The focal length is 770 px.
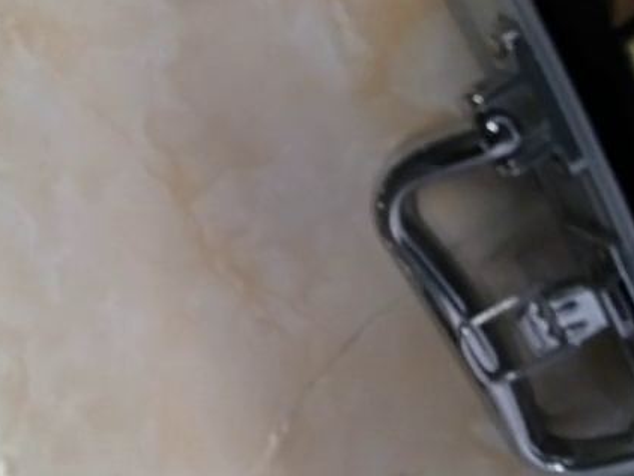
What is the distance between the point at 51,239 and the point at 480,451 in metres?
0.12

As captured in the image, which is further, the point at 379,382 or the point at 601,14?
the point at 379,382

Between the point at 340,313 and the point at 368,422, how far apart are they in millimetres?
31

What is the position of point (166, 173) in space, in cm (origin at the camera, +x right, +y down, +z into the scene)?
(-3.2, -1.4, 16.0)

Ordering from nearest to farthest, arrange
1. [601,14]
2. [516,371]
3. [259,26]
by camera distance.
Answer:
[601,14], [259,26], [516,371]

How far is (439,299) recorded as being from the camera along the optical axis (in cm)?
17.2

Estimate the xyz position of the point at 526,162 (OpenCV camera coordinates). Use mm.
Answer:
(41, -15, 149)

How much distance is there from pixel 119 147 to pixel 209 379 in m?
0.06

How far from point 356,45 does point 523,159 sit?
0.143ft

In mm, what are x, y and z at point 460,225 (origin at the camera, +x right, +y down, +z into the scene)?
(34, -3, 179)

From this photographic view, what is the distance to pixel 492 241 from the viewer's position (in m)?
0.18

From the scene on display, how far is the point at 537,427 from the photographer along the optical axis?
0.627 ft

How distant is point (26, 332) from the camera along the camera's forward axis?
161mm

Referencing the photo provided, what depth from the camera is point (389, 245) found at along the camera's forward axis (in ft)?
0.56

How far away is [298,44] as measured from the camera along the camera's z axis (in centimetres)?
15.9

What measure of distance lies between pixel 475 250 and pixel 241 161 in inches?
2.36

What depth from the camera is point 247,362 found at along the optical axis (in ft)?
0.58

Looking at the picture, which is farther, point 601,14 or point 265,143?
point 265,143

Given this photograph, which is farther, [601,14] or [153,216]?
[153,216]

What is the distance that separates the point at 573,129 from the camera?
144 millimetres

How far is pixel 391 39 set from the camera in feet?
0.54

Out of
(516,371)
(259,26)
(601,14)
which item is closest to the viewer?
(601,14)

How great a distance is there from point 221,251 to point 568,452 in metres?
0.10
